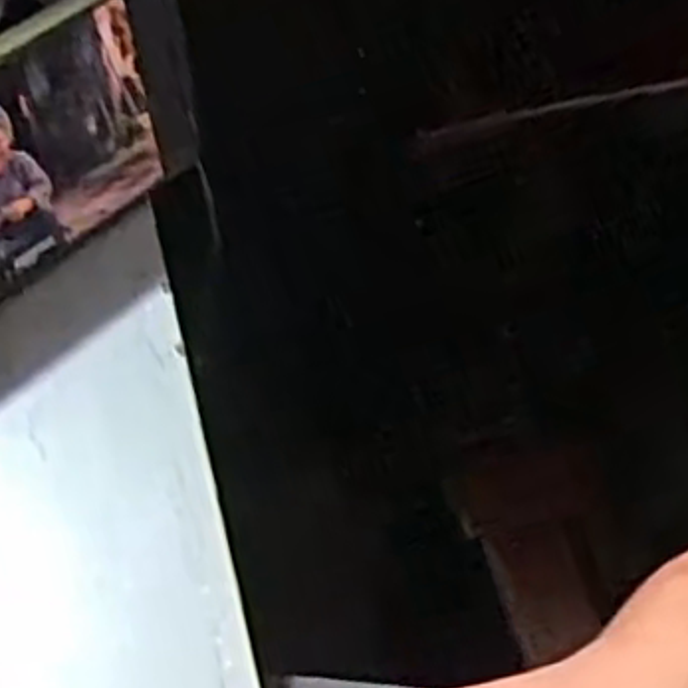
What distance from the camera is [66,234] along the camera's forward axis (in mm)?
433

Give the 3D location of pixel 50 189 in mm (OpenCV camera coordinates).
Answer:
(-97, -51, 421)

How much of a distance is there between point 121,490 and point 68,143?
0.400 ft

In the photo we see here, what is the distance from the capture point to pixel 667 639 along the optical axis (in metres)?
0.292

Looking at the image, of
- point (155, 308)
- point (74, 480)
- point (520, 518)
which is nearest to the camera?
point (74, 480)

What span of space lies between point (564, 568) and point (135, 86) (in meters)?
0.374

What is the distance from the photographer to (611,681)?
0.278m

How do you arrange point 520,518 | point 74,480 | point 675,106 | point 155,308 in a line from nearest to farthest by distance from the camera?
point 74,480 → point 155,308 → point 675,106 → point 520,518

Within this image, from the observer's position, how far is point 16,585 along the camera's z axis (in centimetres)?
34.9

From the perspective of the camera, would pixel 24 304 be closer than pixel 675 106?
Yes

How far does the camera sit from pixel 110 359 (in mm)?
406

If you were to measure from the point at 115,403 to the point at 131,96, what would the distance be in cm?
11.0

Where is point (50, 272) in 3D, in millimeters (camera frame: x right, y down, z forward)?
(-100, -24, 429)

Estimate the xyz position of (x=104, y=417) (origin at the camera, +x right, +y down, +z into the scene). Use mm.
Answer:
(-75, 23, 392)

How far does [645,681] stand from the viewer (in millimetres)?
278

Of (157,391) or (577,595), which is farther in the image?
(577,595)

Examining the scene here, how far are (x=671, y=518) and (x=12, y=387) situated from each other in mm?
403

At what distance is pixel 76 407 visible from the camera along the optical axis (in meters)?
0.392

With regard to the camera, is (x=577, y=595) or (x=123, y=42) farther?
(x=577, y=595)

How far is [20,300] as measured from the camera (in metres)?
0.421

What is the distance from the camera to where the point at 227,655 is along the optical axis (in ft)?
1.117

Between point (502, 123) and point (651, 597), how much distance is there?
0.303m

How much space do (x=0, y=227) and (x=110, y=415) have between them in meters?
0.075
